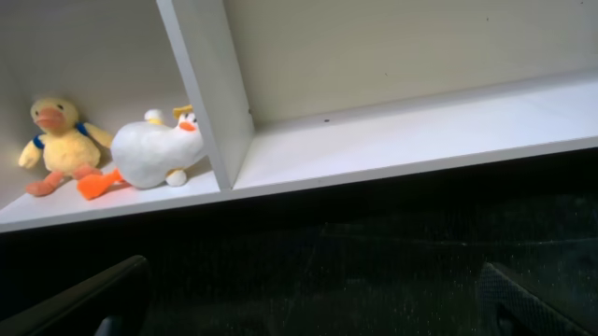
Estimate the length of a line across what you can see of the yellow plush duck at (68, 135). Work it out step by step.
Actual size ≈ 11.6 cm
Edge pixels: (56, 188), (75, 107)
Size in the image = √((75 - 56)² + (188 - 107)²) = 83 px
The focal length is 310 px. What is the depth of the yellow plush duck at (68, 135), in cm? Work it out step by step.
Distance from the camera = focal length · actual size / size in the image = 310 · 11.6 / 83 = 43.3 cm
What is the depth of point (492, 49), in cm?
44.0
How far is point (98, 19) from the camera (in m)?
0.397
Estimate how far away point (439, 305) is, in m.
0.262
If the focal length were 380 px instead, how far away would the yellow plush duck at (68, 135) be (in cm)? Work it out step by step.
Distance from the camera = focal length · actual size / size in the image = 380 · 11.6 / 83 = 53.1 cm
